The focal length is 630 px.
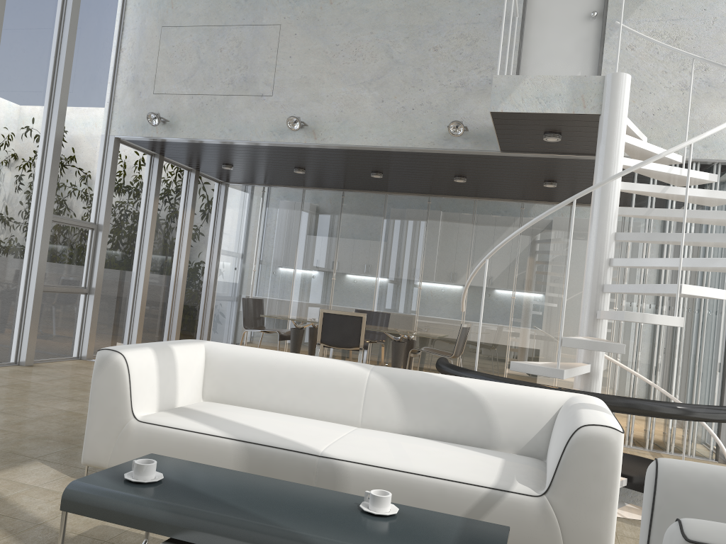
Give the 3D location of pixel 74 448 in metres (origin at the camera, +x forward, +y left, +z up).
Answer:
(3.83, 1.76, -1.07)

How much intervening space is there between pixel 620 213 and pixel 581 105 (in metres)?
0.89

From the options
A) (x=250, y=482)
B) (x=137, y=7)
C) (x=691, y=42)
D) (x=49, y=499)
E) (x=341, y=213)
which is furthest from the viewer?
(x=341, y=213)

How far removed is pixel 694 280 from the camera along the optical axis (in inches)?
235

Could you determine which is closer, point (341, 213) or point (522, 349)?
point (522, 349)

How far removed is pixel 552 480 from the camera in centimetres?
262

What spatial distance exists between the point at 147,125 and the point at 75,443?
4.54m

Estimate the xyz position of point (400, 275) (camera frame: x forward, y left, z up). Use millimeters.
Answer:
(9265, -548, -57)

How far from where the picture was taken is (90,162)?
7.34 metres

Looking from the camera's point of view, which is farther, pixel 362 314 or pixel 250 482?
pixel 362 314

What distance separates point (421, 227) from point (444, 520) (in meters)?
7.26

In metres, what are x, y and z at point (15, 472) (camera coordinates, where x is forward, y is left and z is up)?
(3.28, 1.81, -1.05)

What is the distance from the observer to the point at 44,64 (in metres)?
6.56

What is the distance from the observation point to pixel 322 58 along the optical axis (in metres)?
6.85

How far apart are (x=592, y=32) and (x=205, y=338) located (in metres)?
7.04

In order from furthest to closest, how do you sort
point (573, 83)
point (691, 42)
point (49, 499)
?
point (691, 42) > point (573, 83) > point (49, 499)

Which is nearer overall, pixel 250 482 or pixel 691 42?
pixel 250 482

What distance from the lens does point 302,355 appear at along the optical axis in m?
3.84

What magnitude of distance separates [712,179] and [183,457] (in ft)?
14.7

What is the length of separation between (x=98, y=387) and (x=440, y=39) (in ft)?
16.2

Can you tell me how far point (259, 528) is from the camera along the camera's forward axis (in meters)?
1.90

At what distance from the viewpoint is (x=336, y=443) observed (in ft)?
10.1

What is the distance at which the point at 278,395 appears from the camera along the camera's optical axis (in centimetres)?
371
